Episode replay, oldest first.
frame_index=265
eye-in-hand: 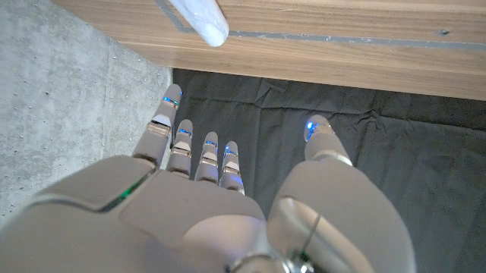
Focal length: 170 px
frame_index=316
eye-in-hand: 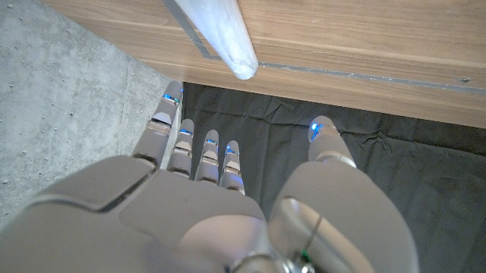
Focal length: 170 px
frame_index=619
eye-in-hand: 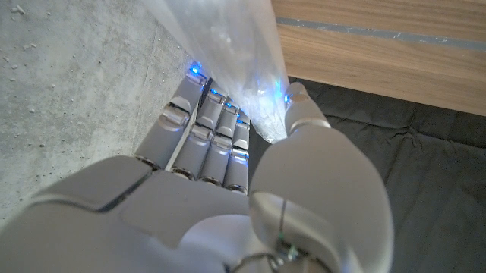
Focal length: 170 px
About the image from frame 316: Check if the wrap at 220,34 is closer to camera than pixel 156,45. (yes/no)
Yes.

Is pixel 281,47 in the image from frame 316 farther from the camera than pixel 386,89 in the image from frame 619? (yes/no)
No.

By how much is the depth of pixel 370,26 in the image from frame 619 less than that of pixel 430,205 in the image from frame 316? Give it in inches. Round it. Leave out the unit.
14

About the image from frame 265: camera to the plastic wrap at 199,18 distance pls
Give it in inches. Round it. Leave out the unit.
8

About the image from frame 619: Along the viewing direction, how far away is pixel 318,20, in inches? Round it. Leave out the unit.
11

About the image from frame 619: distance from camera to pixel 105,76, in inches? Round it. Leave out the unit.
13

